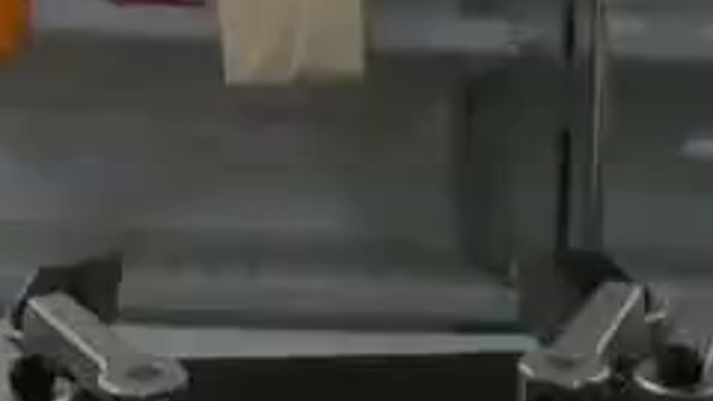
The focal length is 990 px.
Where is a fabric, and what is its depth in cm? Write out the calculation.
Location: (292, 19)
Edges: (222, 29), (365, 23)
Size in pixels = √((365 − 222)² + (29 − 23)²) = 143 px
Physical size ≈ 19.1 cm
Depth = focal length × physical size / size in pixels = 990 × 19.1 / 143 = 132.2 cm
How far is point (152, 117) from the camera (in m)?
1.669
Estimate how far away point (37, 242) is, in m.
1.480
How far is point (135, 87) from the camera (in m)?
1.671
